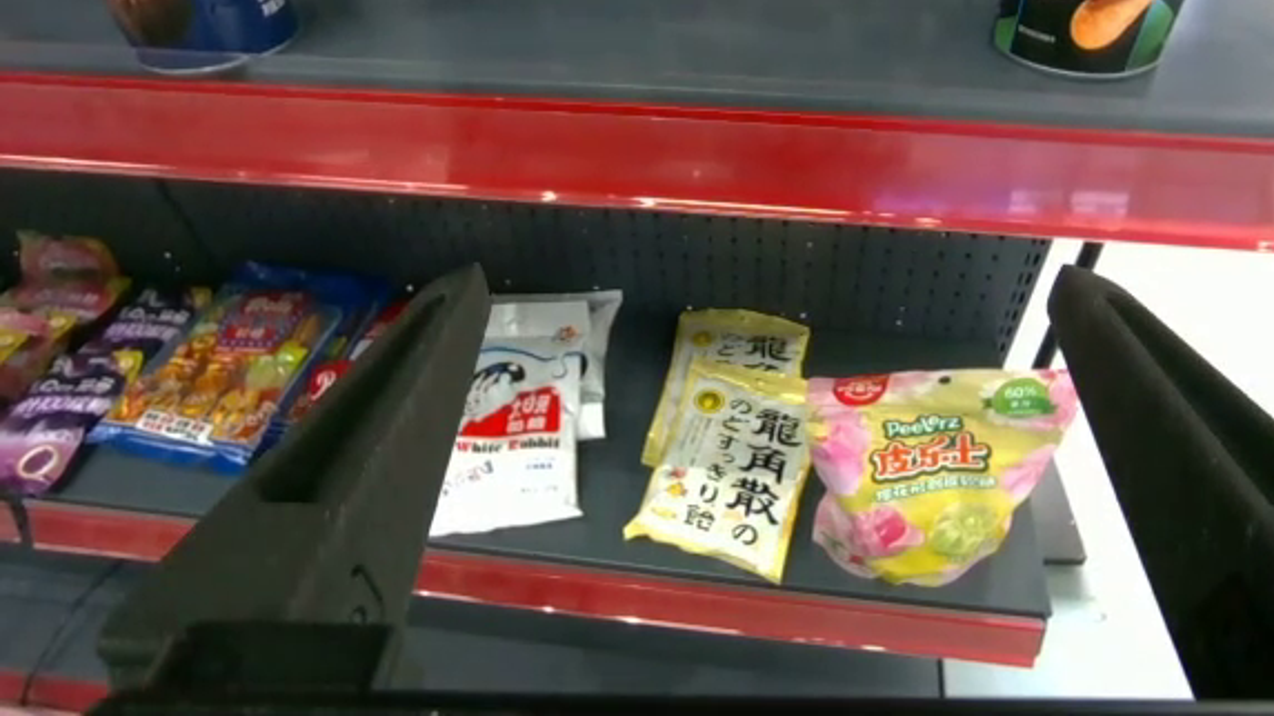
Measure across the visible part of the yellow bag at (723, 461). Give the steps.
Real span ≈ 11.8 cm
Opposite edges: (668, 446), (800, 484)
Span in the image = sqrt((800 - 668)^2 + (484 - 446)^2) = 137 px
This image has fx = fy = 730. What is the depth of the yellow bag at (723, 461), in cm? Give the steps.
Depth = focal length * real span / span in the image = 730 * 11.8 / 137 = 62.9 cm
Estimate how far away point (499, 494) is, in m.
0.617
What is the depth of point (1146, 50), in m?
0.276
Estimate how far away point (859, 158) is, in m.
0.269
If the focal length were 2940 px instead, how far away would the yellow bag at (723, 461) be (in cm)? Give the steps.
Depth = focal length * real span / span in the image = 2940 * 11.8 / 137 = 253.2 cm
